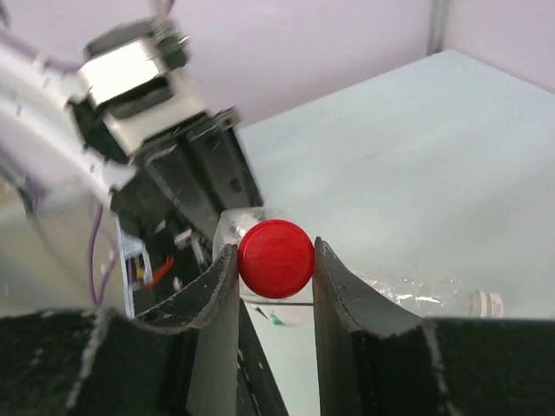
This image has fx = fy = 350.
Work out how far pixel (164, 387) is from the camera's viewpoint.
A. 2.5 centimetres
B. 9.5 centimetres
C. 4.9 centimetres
C. 4.9 centimetres

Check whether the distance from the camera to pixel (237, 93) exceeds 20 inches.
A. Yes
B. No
A. Yes

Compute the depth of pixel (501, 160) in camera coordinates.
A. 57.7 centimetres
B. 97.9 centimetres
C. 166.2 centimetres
A. 57.7 centimetres

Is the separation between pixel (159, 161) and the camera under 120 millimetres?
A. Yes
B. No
B. No

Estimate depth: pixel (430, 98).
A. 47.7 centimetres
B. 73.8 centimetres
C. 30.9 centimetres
B. 73.8 centimetres

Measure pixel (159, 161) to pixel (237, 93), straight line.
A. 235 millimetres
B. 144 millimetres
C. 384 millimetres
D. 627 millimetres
D. 627 millimetres

